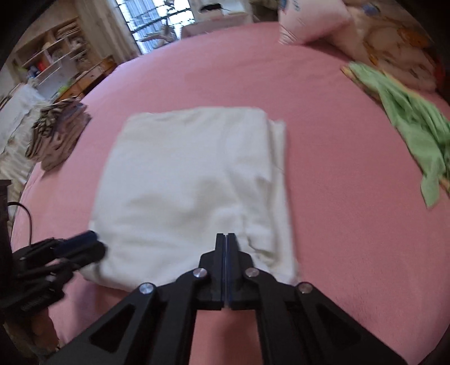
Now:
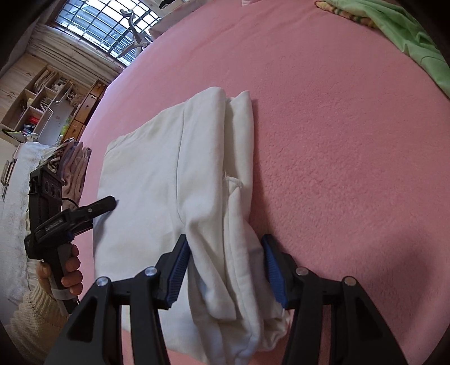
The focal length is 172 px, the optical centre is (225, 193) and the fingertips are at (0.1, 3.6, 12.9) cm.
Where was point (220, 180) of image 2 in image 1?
[270, 172]
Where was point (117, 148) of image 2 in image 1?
[143, 121]
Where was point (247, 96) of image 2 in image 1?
[284, 124]
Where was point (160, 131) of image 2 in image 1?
[196, 122]
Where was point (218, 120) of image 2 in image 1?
[267, 134]
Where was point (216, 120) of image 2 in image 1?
[265, 133]
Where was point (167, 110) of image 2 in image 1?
[206, 108]
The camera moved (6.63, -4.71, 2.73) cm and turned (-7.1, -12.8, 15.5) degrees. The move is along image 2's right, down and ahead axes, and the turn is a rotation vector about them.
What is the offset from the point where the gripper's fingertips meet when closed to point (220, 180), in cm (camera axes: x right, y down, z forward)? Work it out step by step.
Match in image 1: (270, 172)
Lens distortion: small
With the camera's turn undone = (270, 172) rotated by (7.1, 12.8, -15.5) degrees = (304, 129)
Disparity in x = 304 - 220 = 84 px
Pixels from centre = 304 - 225 = 79 px
Depth = (focal length * move right - pixels from centre * move ahead) / disparity = (172 * 6.63 - 79 * 2.73) / 84 = (1140.36 - 215.67) / 84 = 924.69 / 84 = 11.0 cm
Right of the camera = (x - centre x) * depth / focal length = (220 - 225) * 11.0 / 172 = -0.3 cm
Down from the camera = (y - centre y) * depth / focal length = (180 - 193) * 11.0 / 172 = -0.8 cm
Offset = (right, down, depth) - fingertips = (-0.3, -0.8, 11.0) - (0.1, 3.6, 12.9) = (-0.4, -4.4, -1.9) cm
If I closed now, would that point be between the fingertips? no
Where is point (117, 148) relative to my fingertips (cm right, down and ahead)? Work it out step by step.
Match in image 1: (143, 121)
Lens distortion: too large to triangulate
Depth ≈ 24.1 cm
Right of the camera ≈ -18.3 cm
Down from the camera ≈ -7.5 cm
Offset = (right, down, depth) - fingertips = (-18.3, -7.5, 24.1) - (0.1, 3.6, 12.9) = (-18.4, -11.1, 11.2) cm
If I closed now, would that point be between the fingertips? no
